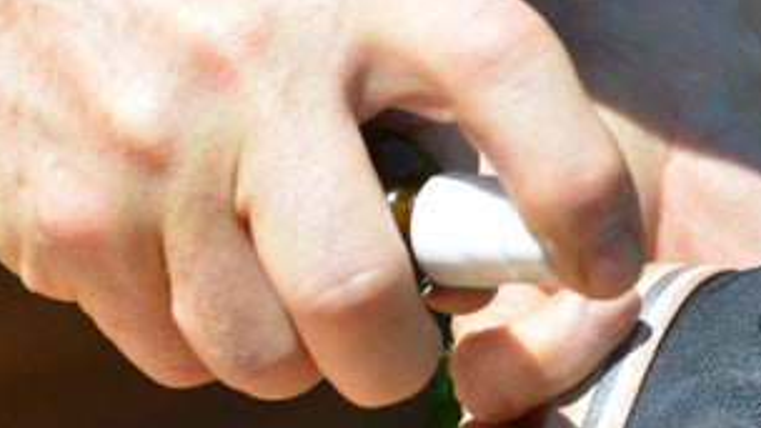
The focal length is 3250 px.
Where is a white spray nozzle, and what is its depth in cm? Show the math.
Pixel: (474, 234)
Edge pixels: (414, 196), (546, 281)
Size in pixels = √((546 - 414)² + (281 - 196)²) = 157 px
Real size ≈ 2.9 cm
Distance = focal length × real size / size in pixels = 3250 × 2.9 / 157 = 60.0 cm
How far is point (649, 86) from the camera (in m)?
0.774
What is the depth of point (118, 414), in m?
0.795
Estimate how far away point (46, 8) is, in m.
0.581
